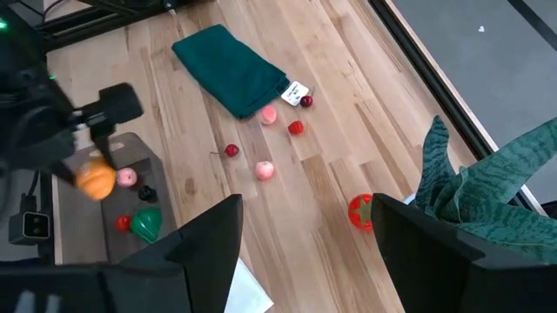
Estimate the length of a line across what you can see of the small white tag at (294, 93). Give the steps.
True size ≈ 4.4 cm
Edge pixels: (287, 102), (302, 85)
Size in the image = √((302 − 287)² + (102 − 85)²) = 23 px
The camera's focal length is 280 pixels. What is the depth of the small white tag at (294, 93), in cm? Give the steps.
Distance = focal length × true size / size in the image = 280 × 4.4 / 23 = 53.6 cm
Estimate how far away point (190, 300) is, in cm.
6.2
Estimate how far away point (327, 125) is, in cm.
52.0
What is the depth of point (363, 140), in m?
0.502
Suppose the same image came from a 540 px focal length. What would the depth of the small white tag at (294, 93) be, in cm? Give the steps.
Distance = focal length × true size / size in the image = 540 × 4.4 / 23 = 103.3 cm
